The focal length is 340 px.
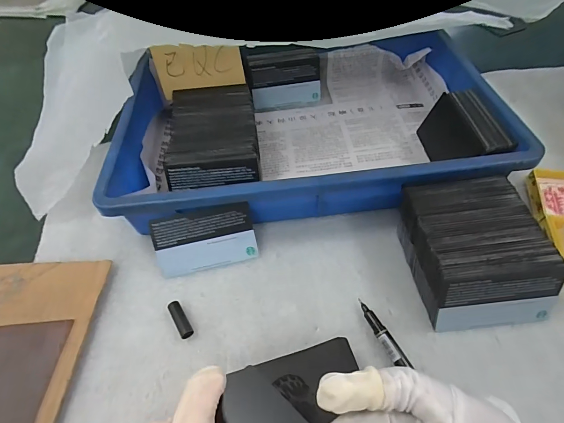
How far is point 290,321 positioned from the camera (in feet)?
0.879

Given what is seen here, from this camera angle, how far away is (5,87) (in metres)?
0.484

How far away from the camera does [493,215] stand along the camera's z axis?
257 millimetres

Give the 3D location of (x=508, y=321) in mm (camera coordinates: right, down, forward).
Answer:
(171, 83, 254)

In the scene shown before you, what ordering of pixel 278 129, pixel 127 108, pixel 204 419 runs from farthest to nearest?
1. pixel 278 129
2. pixel 127 108
3. pixel 204 419

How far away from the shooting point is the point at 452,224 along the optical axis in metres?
0.252

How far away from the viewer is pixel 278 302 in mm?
278

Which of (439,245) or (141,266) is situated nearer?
(439,245)

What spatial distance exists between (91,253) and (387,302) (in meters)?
0.268

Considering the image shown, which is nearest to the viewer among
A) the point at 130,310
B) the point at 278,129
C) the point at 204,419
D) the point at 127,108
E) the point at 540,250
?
the point at 204,419

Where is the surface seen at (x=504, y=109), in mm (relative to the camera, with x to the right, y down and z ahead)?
(207, -95, 313)

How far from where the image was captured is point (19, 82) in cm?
49.3

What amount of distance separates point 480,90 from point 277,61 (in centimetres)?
22.1

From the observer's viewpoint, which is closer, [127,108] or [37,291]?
[37,291]

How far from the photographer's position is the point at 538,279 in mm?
232

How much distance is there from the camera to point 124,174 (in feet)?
1.001

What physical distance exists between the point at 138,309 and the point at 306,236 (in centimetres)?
15.6

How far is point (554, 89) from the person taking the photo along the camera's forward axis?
410 millimetres

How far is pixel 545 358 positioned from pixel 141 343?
0.976 ft

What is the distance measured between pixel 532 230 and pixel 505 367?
10.0 centimetres

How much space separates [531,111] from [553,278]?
0.260m

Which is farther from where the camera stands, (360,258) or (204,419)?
(360,258)

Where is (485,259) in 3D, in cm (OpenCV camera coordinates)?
(14.1, 3.4, 23.4)
